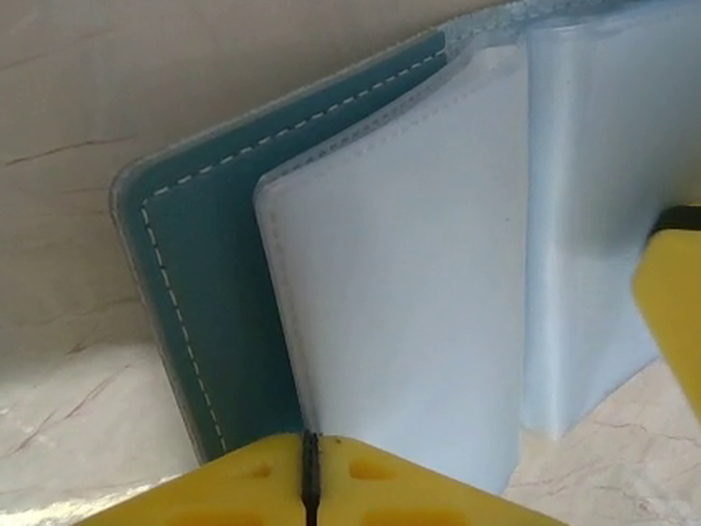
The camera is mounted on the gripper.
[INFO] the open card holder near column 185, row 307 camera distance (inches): 3
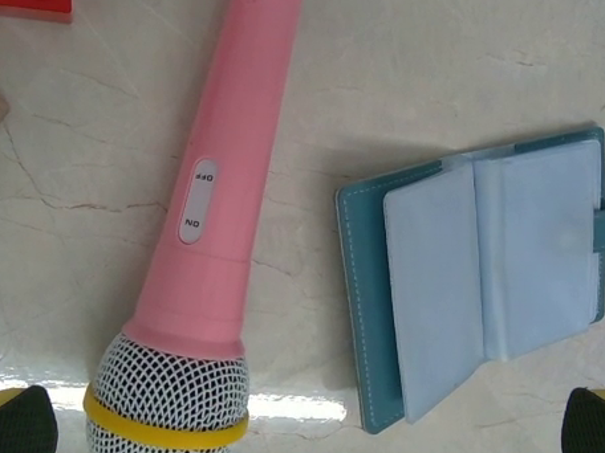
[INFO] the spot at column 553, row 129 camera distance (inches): 10
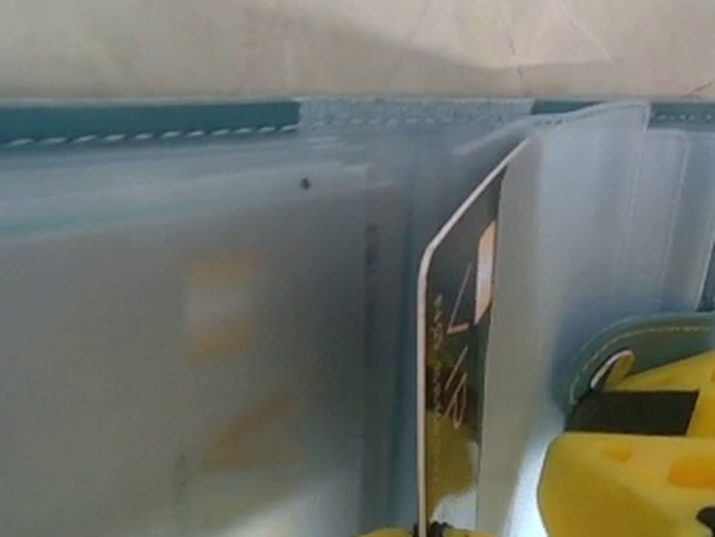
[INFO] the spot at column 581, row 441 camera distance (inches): 5
